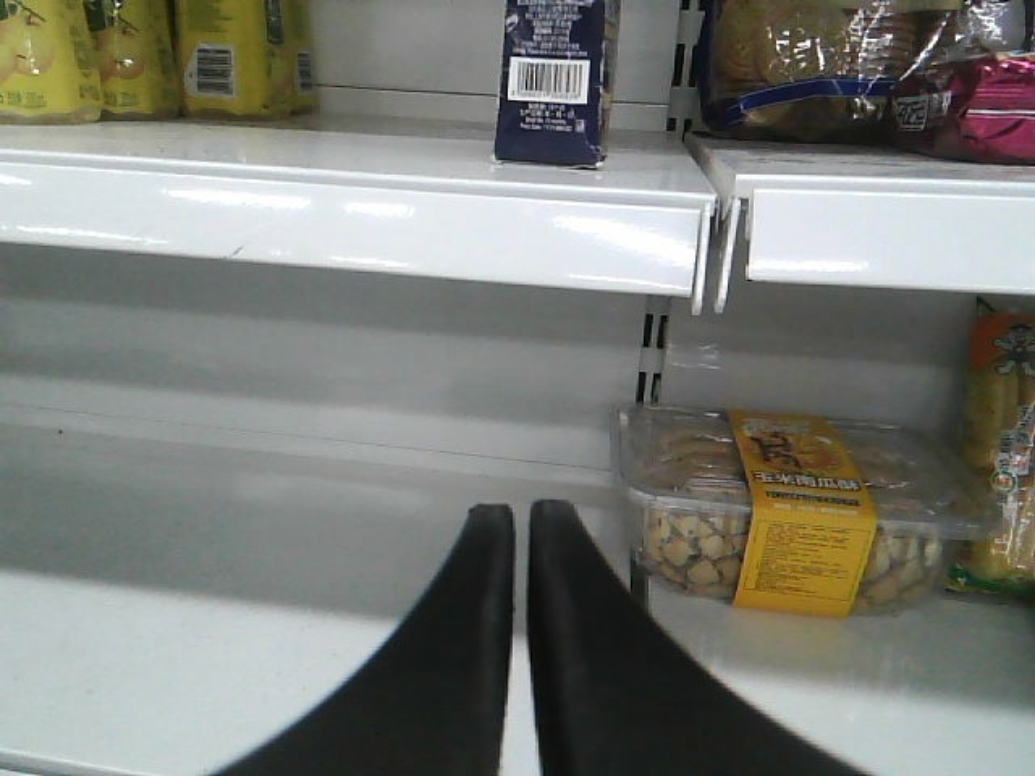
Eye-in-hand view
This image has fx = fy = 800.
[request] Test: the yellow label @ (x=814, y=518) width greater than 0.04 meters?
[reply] yes
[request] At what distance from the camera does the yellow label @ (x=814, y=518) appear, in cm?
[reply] about 48.9 centimeters
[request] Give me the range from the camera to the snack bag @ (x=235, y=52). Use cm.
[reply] about 48.5 centimeters
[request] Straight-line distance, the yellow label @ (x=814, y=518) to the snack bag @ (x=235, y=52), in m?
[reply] about 0.447 meters
